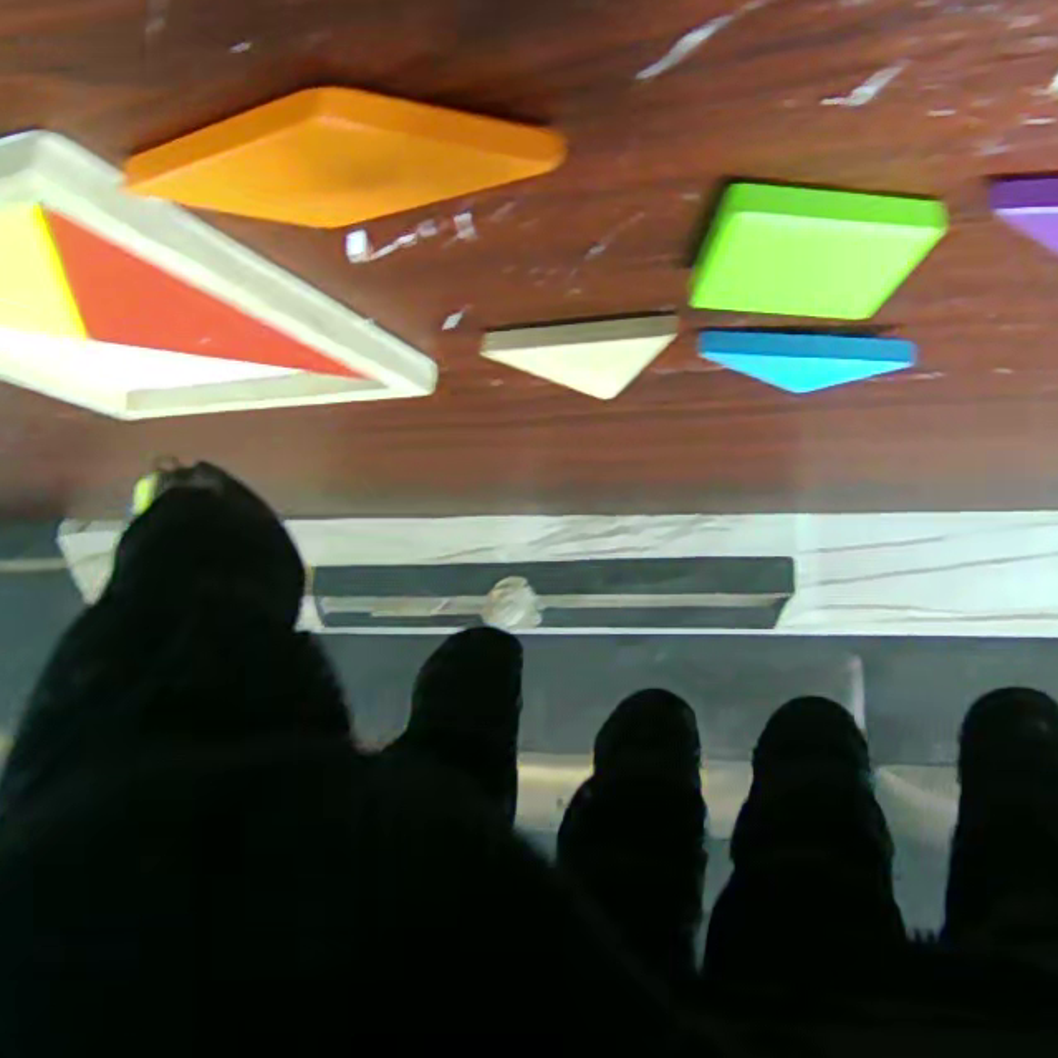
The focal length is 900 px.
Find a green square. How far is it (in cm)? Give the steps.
Location: (808, 249)
Edge pixels: (706, 244), (917, 263)
Span in the image = √((917 - 706)² + (263 - 244)²) = 212 px
Physical span ≈ 5.2 cm
Depth = focal length · physical span / span in the image = 900 · 5.2 / 212 = 22.1 cm
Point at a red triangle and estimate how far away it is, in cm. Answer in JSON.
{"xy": [139, 307], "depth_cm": 25.3}
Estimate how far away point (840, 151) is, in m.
0.188
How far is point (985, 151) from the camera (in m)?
0.185
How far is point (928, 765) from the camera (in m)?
0.556
